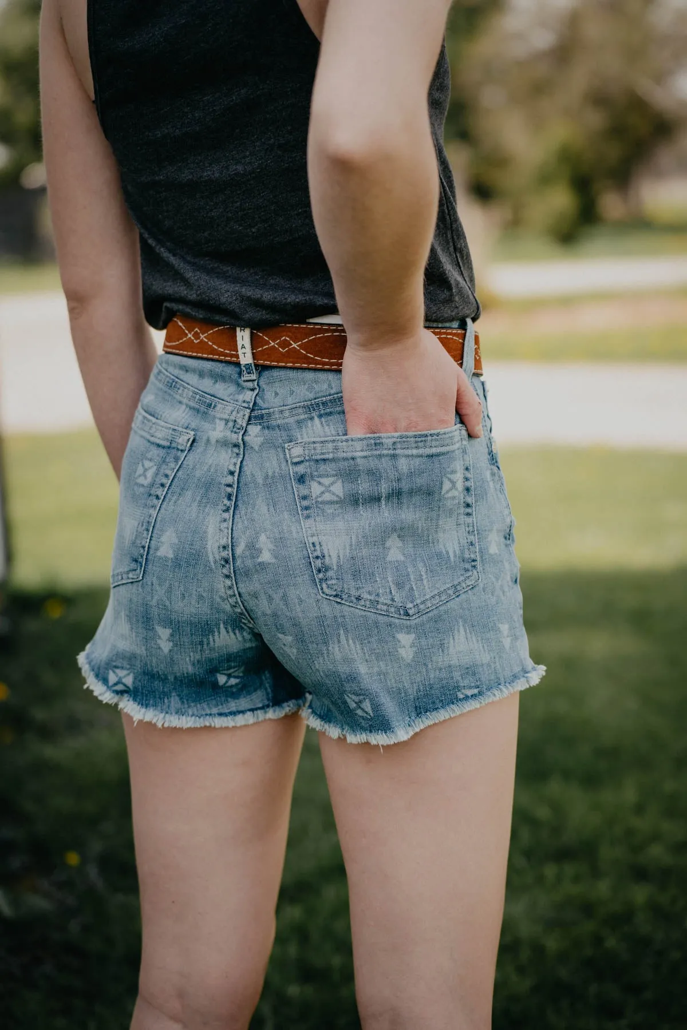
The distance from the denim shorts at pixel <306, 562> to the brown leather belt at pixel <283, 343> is 0.6 ft.
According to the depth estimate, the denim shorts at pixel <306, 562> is 4.5 ft from the camera.
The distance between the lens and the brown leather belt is 4.6 ft.
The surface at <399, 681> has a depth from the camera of 4.6 ft.
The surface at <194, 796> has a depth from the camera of 5.0 ft.
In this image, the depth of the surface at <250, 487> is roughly 4.6 ft.
